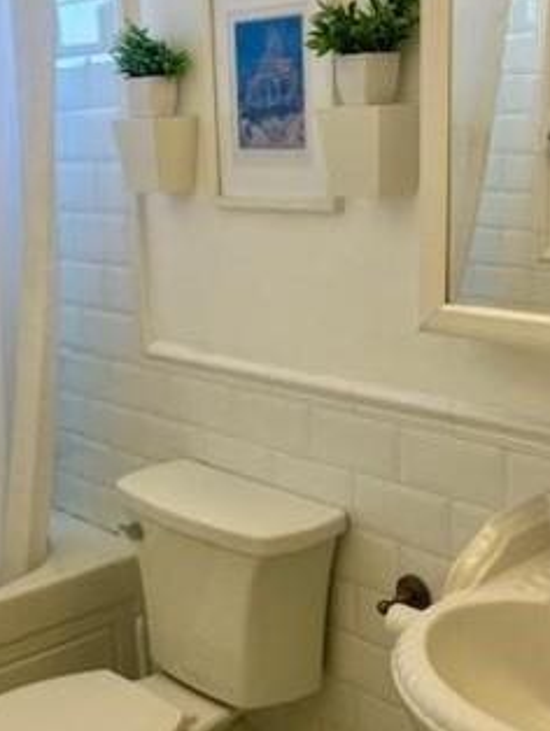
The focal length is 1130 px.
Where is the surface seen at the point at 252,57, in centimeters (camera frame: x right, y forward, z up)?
(-4, 185, 49)

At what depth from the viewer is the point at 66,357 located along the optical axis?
2396 mm

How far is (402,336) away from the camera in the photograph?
1.75 m

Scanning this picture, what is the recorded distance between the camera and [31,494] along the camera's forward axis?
2198mm

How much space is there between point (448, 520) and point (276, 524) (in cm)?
28

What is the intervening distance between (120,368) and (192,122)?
0.54m

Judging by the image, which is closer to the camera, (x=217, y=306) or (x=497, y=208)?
(x=497, y=208)

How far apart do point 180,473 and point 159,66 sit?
2.34ft

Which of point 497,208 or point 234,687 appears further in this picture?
point 234,687

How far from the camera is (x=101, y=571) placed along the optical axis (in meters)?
2.22

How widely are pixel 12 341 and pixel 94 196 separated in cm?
33

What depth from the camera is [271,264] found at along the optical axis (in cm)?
193

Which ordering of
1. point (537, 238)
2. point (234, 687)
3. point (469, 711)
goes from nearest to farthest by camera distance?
point (469, 711) < point (537, 238) < point (234, 687)

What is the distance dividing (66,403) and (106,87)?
0.67m

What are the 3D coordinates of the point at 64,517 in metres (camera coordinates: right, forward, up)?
(-0.47, 2.47, -0.34)

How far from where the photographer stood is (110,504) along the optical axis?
7.80 feet

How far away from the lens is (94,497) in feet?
7.91

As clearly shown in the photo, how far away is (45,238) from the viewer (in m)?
2.14

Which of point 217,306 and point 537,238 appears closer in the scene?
point 537,238

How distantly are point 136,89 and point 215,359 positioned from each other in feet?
1.61

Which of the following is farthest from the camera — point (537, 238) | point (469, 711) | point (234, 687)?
point (234, 687)

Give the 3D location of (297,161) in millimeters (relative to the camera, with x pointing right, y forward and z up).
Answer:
(33, 1827, 322)

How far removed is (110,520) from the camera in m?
2.40
